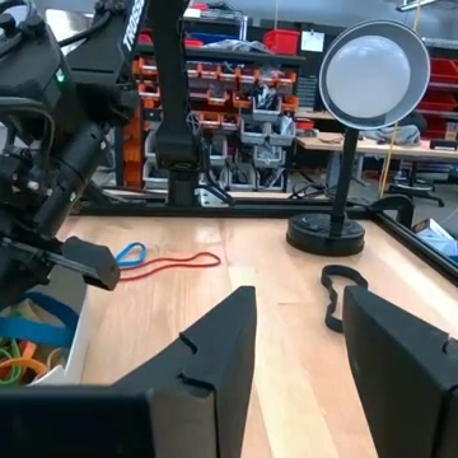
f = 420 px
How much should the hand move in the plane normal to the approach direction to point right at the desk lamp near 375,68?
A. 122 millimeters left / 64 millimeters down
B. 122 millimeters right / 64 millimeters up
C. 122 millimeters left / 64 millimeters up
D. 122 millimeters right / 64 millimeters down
B
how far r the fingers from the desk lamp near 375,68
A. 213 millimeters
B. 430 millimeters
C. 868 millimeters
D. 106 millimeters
B
